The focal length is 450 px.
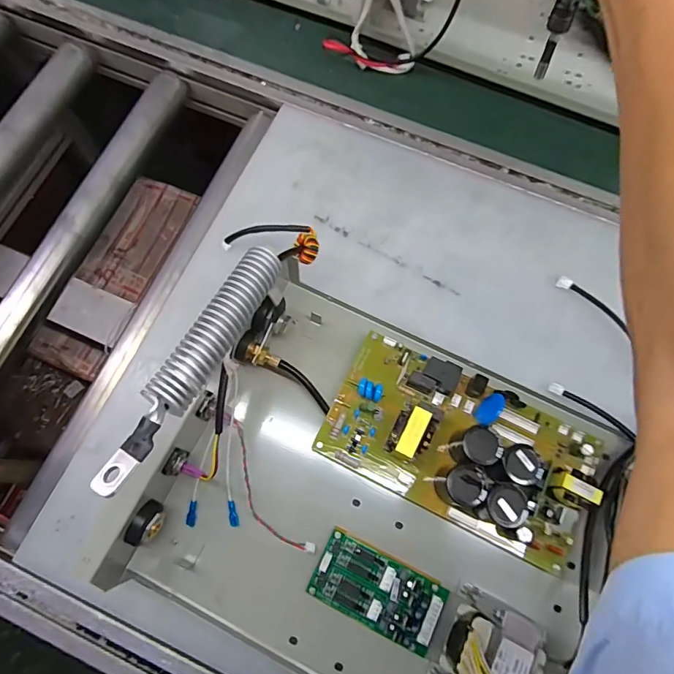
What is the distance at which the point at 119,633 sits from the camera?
0.403 m

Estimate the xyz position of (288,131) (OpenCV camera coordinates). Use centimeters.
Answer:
(-6.2, -26.0, 57.2)

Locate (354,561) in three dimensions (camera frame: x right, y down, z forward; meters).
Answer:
(0.016, 0.206, 0.402)

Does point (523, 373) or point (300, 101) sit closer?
point (523, 373)

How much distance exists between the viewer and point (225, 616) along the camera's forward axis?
39.6cm

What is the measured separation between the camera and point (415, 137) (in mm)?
583

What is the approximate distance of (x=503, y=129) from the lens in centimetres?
59.9

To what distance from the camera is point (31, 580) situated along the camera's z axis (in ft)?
1.361

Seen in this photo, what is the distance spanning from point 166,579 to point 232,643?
0.083 meters

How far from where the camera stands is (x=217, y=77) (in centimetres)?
61.3

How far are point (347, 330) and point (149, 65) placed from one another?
484 millimetres

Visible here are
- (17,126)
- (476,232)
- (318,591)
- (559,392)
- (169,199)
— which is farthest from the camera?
(169,199)

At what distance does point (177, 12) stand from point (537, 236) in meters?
0.576

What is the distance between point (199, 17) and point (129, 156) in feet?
0.750

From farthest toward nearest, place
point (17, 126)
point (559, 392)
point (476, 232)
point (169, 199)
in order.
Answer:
point (169, 199), point (17, 126), point (476, 232), point (559, 392)

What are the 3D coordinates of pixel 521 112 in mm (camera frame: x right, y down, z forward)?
(235, -285, 582)

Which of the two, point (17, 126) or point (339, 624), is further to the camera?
point (17, 126)

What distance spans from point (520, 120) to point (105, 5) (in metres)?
0.602

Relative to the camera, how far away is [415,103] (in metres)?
0.623

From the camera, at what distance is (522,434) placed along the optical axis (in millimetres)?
428

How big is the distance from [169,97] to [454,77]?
383mm

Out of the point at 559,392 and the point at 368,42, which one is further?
the point at 368,42

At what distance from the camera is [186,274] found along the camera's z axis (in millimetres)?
517
